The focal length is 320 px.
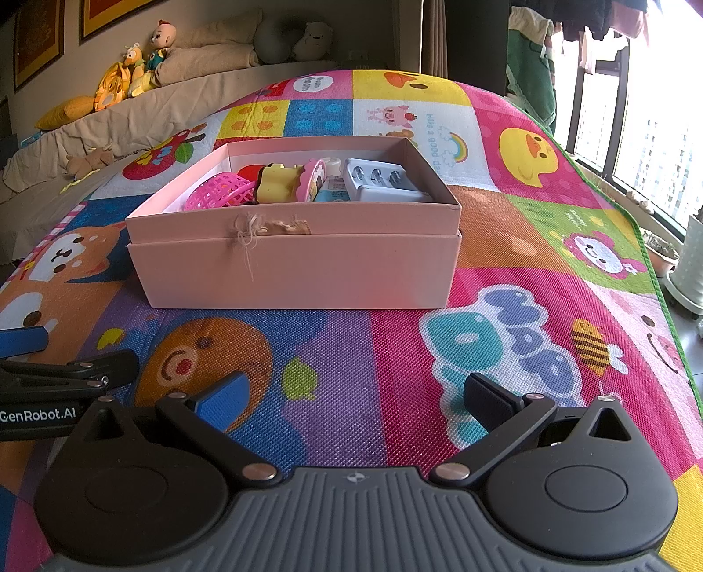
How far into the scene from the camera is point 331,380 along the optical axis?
0.158 m

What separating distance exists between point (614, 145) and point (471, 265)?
8.953ft

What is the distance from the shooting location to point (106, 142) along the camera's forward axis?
108.6cm

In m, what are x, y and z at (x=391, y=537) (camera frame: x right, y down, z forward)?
(0.005, 0.035, 0.038)

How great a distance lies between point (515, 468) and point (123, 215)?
1.486 feet

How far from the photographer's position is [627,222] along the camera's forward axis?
0.380 m

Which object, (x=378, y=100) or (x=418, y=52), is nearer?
(x=378, y=100)

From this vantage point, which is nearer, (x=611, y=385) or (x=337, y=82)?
(x=611, y=385)

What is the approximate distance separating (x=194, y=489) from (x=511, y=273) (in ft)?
0.803

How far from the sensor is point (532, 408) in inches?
2.99

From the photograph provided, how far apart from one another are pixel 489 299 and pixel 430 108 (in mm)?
386

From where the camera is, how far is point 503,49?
0.794 metres

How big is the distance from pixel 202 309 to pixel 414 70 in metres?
0.807

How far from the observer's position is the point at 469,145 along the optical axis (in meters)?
0.435

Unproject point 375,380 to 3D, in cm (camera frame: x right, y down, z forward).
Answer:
(1.0, 4.1, 15.8)

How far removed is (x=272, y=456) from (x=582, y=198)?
0.541 meters

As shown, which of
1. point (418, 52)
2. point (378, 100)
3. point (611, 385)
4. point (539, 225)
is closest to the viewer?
point (611, 385)

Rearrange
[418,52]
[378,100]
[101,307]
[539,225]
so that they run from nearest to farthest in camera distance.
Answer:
[101,307], [539,225], [378,100], [418,52]

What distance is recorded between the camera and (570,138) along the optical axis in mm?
2323

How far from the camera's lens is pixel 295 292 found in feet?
0.614

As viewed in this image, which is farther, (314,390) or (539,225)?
(539,225)

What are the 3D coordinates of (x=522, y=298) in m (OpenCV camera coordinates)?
(0.117, 0.001, 0.210)

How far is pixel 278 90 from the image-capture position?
0.469 meters
